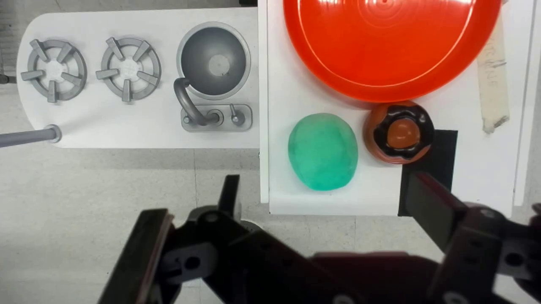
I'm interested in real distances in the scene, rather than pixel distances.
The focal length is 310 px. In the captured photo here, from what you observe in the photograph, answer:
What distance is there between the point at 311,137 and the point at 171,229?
0.169 m

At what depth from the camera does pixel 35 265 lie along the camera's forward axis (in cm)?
125.8

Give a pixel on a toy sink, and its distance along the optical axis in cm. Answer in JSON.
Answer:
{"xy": [214, 59], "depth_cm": 70.0}

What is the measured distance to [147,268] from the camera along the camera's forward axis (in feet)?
0.286

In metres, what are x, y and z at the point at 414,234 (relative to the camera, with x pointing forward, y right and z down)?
(1.156, 0.540, 0.311)

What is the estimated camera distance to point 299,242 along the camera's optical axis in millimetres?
1183

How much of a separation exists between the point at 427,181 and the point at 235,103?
56.8 centimetres

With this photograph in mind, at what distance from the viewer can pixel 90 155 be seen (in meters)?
1.173

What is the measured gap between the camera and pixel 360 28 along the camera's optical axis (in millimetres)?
285

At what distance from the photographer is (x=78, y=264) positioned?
124.7cm

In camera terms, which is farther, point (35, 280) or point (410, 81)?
point (35, 280)

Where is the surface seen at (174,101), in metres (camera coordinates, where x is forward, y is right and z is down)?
(0.683, -0.210, -0.111)

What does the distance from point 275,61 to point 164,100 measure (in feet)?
1.477

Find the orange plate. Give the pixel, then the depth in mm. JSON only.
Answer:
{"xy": [386, 51], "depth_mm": 286}

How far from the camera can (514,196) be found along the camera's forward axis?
0.304 m

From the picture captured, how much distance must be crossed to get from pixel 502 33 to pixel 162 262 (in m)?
0.338

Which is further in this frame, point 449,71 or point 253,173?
point 253,173

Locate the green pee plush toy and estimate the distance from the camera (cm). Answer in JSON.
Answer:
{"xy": [323, 150], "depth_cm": 25.6}

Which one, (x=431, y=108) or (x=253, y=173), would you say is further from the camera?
(x=253, y=173)

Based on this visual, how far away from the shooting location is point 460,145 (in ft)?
0.984
